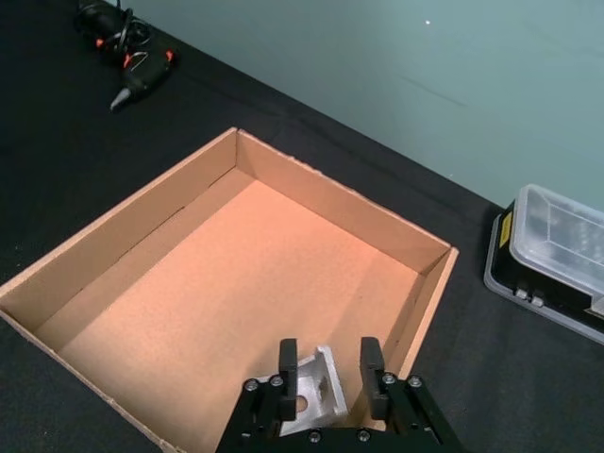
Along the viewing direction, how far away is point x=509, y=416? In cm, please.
Depth: 23.5cm.
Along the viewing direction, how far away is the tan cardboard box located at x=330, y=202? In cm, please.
Depth: 29.9cm.
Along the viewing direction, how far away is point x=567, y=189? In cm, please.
Depth: 57.4cm.
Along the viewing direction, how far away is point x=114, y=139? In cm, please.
Depth: 33.0cm.
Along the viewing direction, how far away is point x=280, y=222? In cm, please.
Depth: 30.1cm.
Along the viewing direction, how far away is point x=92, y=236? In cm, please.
Depth: 22.2cm.
